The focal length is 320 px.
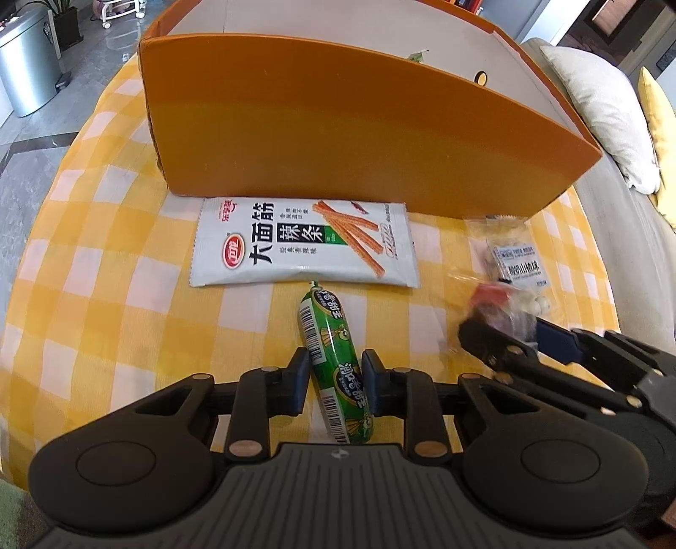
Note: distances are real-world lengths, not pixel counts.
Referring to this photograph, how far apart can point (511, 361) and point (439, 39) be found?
338 millimetres

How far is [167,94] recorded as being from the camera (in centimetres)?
10.9

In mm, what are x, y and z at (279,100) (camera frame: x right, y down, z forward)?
(-28, -83, 125)

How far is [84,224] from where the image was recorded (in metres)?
0.16

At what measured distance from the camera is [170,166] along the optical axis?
0.15 metres

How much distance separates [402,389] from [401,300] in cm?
9.7

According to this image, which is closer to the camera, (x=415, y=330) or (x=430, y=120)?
(x=430, y=120)

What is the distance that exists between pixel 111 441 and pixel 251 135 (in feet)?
0.47

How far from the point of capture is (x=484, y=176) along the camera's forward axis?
186mm

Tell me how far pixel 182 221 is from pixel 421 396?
0.17 meters

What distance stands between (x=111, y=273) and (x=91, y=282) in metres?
0.02

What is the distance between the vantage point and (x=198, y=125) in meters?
0.13

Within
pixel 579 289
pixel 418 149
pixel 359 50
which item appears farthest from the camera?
pixel 579 289

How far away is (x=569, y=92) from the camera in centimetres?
48.6

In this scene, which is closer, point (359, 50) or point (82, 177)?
point (359, 50)

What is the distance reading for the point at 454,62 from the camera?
0.29 m

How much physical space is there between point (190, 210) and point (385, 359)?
152mm

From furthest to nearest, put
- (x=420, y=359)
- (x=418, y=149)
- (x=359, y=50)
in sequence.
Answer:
(x=420, y=359) → (x=418, y=149) → (x=359, y=50)

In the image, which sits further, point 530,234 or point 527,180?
point 530,234

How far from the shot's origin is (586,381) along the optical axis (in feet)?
0.28

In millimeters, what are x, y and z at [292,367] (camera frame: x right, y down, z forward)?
(-19, 33, 120)

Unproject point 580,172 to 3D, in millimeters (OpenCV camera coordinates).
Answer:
(182, -84, 177)

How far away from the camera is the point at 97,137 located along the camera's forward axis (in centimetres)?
17.9
